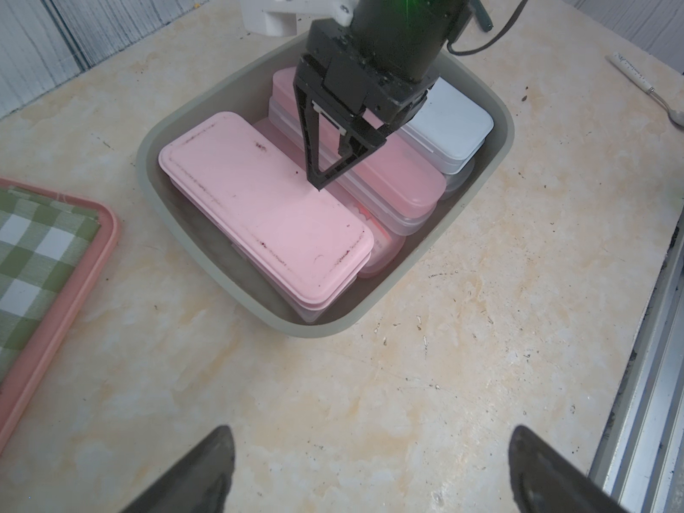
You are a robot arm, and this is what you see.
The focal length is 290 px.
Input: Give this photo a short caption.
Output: Robot gripper over a bin of pastel containers
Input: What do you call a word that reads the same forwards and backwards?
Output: A palindrome
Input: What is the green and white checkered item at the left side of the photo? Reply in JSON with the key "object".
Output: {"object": "folded cloth"}
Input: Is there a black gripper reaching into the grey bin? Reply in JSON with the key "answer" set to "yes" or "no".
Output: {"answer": "yes"}
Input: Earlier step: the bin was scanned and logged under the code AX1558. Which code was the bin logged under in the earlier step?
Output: The bin was logged under the code AX1558.
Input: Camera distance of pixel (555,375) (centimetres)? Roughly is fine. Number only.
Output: 28
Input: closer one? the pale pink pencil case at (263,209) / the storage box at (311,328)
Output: storage box
